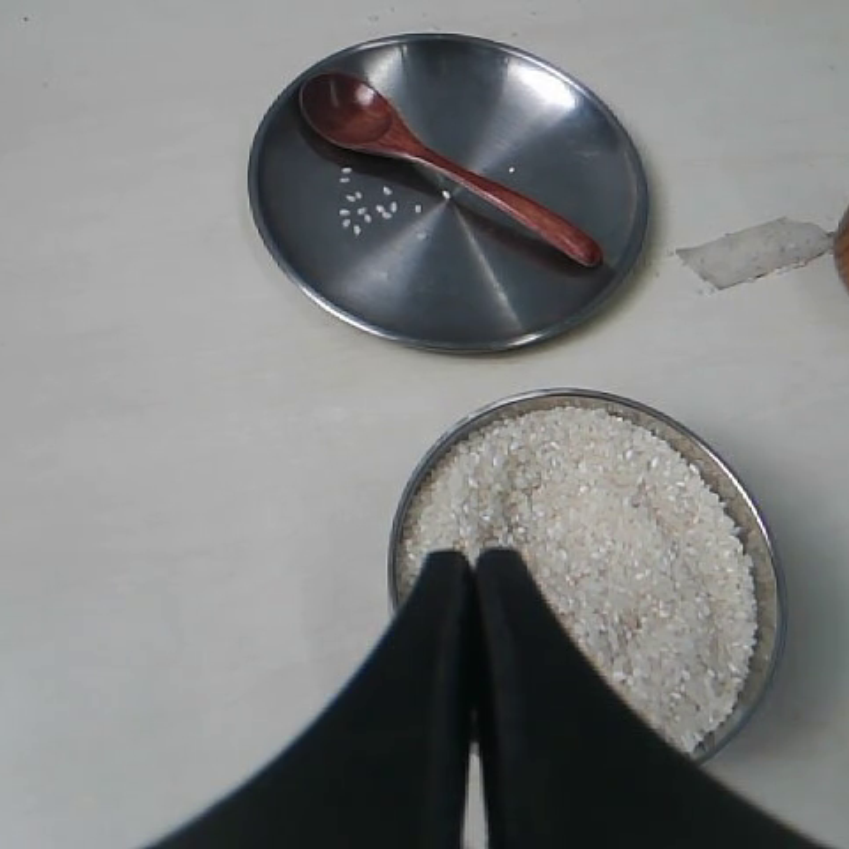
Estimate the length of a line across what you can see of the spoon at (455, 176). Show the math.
Physical size ≈ 17.9 cm
Endpoints: (302, 85), (598, 262)
Apparent size = √((598 − 302)² + (262 − 85)²) = 345 px
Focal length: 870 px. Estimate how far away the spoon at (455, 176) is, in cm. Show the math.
Distance = focal length × physical size ÷ apparent size = 870 × 17.9 ÷ 345 = 45.1 cm
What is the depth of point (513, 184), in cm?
45.8
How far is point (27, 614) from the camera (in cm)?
32.9
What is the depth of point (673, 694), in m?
0.29
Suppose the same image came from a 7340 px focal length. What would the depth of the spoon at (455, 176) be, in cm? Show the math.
Distance = focal length × physical size ÷ apparent size = 7340 × 17.9 ÷ 345 = 380.8 cm
